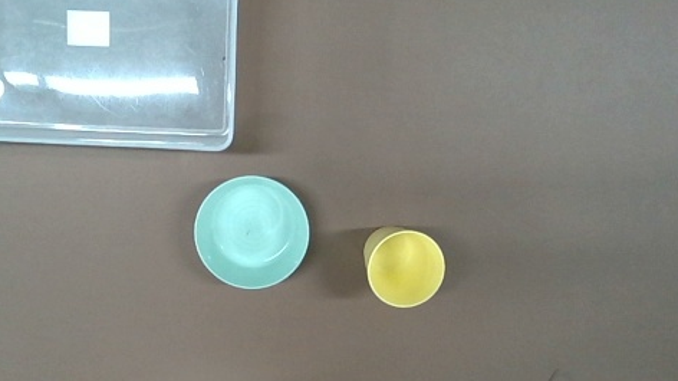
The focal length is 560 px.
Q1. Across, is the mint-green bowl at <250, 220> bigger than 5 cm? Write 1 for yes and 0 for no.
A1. 1

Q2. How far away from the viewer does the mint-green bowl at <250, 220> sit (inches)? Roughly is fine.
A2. 25 in

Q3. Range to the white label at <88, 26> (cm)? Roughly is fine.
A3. 59 cm

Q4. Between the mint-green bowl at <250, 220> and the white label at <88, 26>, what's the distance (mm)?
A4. 269 mm

